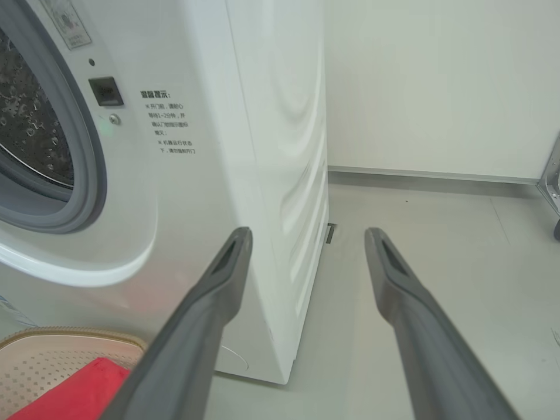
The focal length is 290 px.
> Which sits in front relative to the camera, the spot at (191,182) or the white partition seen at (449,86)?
the spot at (191,182)
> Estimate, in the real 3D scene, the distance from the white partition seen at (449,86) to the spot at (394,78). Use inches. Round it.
around 5in
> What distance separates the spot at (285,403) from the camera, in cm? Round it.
around 44cm
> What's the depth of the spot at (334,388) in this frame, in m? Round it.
around 0.45m
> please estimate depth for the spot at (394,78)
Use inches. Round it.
around 28in
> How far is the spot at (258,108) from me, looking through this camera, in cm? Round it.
around 27cm
